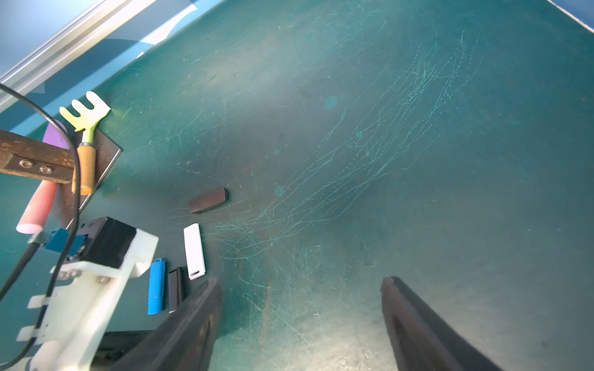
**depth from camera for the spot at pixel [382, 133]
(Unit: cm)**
About 23 centimetres.

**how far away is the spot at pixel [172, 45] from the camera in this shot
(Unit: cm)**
Roughly 41 centimetres from the viewpoint.

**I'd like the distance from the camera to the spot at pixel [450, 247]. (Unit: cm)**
18 centimetres, roughly.

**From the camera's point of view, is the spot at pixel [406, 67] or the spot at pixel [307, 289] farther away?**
That would be the spot at pixel [406, 67].

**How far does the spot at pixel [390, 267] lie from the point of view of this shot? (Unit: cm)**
Roughly 19 centimetres from the viewpoint.

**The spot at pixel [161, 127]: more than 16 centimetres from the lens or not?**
Yes.

